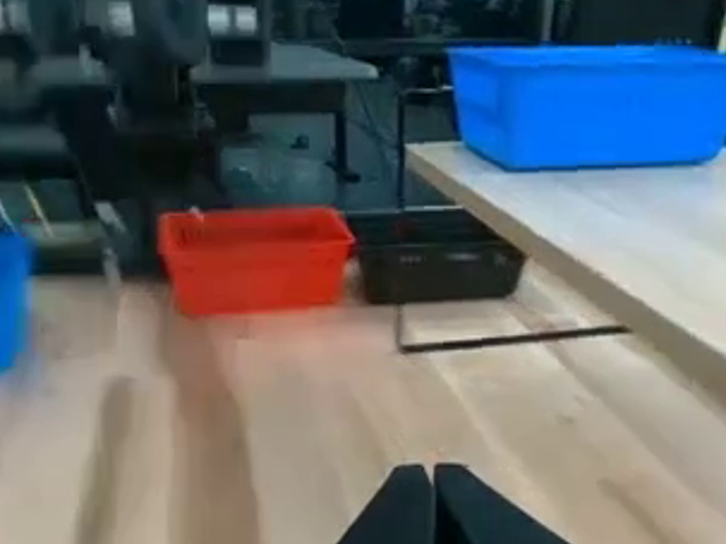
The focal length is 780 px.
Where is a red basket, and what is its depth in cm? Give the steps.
Location: (255, 257)
Edges: (167, 265), (349, 256)
Apparent size = sqrt((349 - 167)**2 + (265 - 256)**2) = 182 px
Actual size ~ 14.6 cm
Depth = focal length * actual size / apparent size = 780 * 14.6 / 182 = 62.6 cm
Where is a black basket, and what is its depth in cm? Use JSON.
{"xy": [434, 257], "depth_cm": 66.0}
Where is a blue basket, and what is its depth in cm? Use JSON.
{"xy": [569, 109], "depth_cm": 42.3}
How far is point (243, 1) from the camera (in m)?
0.510
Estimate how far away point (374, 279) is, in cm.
66.7
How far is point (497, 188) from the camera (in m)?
0.393
